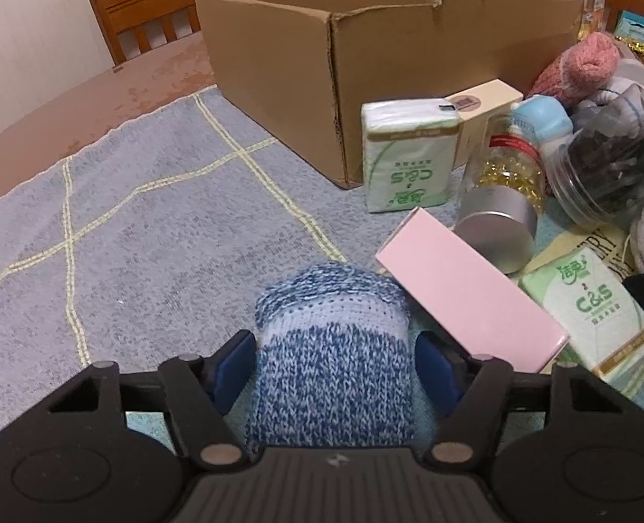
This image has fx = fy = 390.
Is the flat pale pink rectangular carton at (473, 297) less than 23 cm out from the lens? yes
So how far away from us is the blue-and-white marled knitted sock roll at (334, 355) in this picture? 12.0 cm
Could you estimate how far the brown open-topped cardboard box at (384, 65) is from the camera? 18.2 cm
depth of the brown wooden table at (94, 102) 43.4 cm
I need to know which is nearer the camera, the surface at (61, 123) or the surface at (207, 446). the surface at (207, 446)
Tell me how far into the scene the surface at (639, 257) sits, measured from the camera. 15.9 cm
From the camera's point of view, is the surface at (56, 423) more than 2 cm away? yes
